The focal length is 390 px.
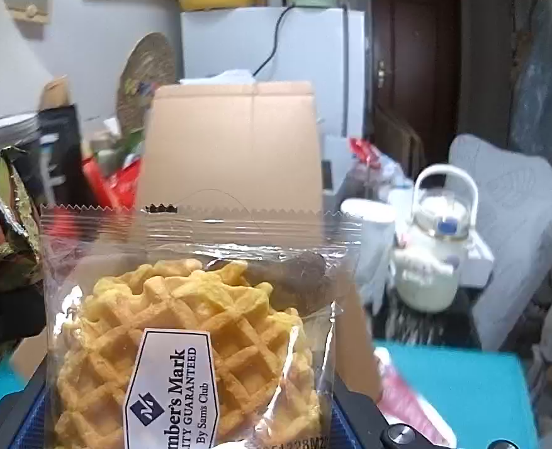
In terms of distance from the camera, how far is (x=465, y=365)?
1.278 ft

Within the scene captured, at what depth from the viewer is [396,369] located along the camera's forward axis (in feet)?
1.260

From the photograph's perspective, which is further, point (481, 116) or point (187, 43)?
point (481, 116)

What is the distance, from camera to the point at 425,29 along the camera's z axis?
10.485ft

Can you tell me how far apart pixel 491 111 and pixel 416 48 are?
1.020m

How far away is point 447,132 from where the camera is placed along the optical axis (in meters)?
3.546

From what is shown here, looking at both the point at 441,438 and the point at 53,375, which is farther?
the point at 441,438

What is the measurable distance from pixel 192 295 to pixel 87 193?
39.6cm

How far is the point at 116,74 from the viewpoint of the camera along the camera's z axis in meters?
0.827

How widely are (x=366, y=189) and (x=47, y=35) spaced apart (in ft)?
2.220

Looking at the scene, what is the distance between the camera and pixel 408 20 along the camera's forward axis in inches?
126.28

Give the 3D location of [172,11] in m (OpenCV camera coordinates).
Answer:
(-0.286, -0.669, 1.048)

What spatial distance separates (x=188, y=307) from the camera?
9.7cm

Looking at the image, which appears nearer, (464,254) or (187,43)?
(464,254)

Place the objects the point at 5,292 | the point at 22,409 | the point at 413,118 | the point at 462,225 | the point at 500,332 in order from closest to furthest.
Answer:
the point at 22,409
the point at 5,292
the point at 462,225
the point at 500,332
the point at 413,118

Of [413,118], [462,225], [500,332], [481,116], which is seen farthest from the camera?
[413,118]

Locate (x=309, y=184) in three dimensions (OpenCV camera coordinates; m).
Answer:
(0.041, -0.047, 0.462)

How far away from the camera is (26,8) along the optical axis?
0.489 metres

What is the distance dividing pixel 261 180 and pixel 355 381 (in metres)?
0.266

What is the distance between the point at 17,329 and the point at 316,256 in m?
0.108

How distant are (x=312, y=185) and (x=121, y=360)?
392 mm

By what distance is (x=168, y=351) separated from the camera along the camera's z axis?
8.9cm

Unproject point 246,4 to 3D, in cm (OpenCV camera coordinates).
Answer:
(-5.0, -59.7, 93.6)
